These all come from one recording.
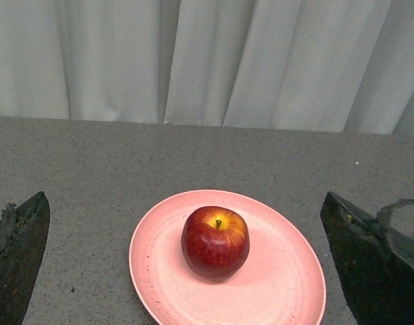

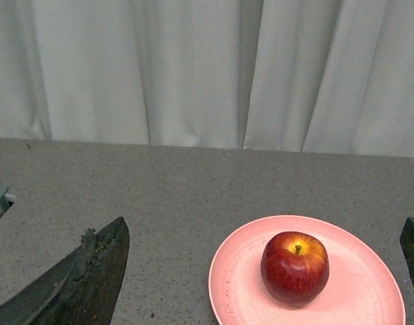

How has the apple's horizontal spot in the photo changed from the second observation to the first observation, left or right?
Left.
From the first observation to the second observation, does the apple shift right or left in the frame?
Right.
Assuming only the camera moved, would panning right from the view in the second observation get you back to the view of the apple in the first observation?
Yes.
